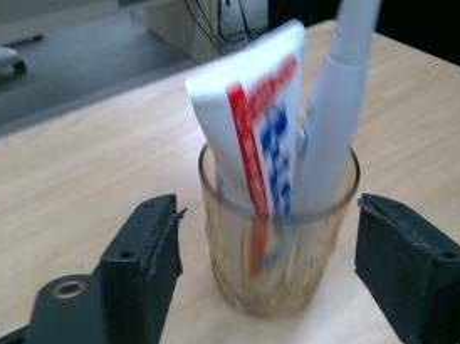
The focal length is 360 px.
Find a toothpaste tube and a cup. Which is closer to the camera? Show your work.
Toothpaste tube: at (261, 151), depth ≈ 14.7 cm
Cup: at (267, 272), depth ≈ 18.8 cm
Comparison: 14.7 < 18.8
Closer: toothpaste tube
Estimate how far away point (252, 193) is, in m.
0.16
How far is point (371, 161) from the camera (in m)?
0.33
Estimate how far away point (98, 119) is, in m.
0.37
